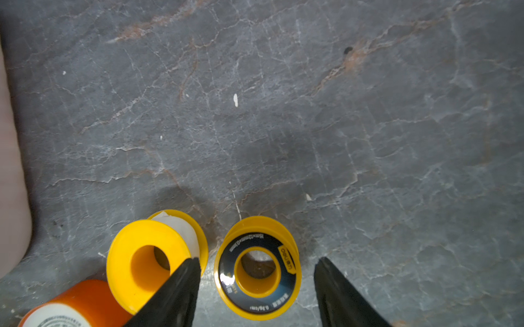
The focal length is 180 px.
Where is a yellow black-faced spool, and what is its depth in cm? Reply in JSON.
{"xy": [257, 299], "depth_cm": 11.3}
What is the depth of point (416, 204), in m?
0.120
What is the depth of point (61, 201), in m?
0.148
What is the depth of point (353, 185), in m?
0.124
